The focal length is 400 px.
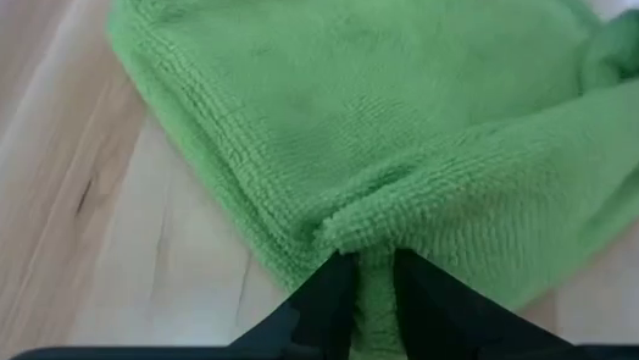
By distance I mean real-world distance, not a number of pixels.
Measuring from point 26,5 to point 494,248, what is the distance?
190mm

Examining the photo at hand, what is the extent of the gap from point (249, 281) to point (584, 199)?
10.1 centimetres

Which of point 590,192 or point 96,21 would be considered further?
point 96,21

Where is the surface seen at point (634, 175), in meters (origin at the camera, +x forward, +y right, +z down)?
(0.123, 0.102, -0.002)

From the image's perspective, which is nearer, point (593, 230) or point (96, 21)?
point (593, 230)

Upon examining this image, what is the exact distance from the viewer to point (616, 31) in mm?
138

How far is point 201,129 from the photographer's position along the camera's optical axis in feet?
0.411

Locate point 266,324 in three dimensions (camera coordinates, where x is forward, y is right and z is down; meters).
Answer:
(0.065, -0.009, 0.024)

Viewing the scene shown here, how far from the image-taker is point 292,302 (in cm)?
7.3

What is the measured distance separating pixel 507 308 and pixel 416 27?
102 mm

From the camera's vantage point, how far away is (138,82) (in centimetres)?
13.3

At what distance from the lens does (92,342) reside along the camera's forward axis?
0.111 meters

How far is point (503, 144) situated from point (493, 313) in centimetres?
5.5

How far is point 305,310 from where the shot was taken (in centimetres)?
6.9

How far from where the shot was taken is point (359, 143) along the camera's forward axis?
0.406 feet

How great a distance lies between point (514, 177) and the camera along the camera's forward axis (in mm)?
102

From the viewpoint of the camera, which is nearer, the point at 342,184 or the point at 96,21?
the point at 342,184

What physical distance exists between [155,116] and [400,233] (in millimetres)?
97

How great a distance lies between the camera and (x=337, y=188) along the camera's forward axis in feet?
0.366

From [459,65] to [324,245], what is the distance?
86 mm

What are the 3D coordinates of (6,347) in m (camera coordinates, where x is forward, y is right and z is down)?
(0.109, -0.087, 0.046)
